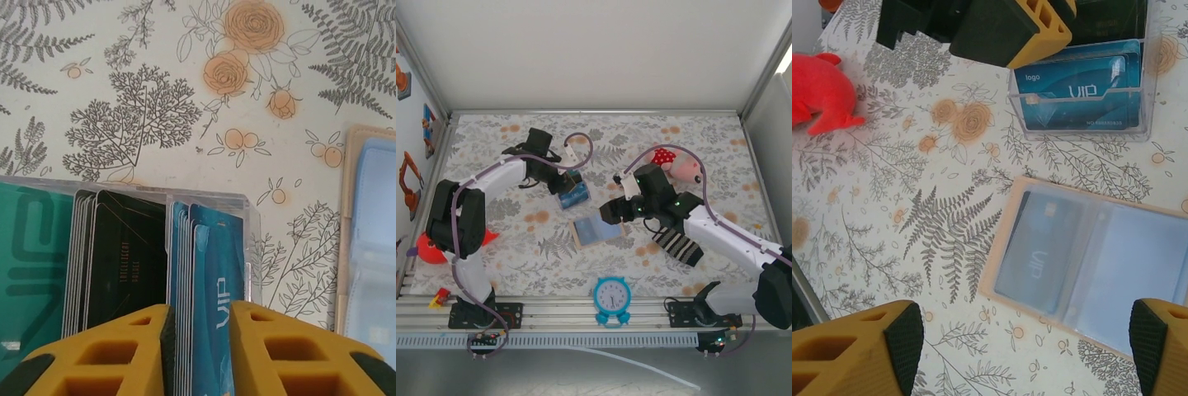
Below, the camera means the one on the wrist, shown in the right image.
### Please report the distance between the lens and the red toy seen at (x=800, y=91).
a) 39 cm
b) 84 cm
a) 39 cm

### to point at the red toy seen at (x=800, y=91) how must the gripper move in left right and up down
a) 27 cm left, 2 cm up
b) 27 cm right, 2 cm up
a) 27 cm left, 2 cm up

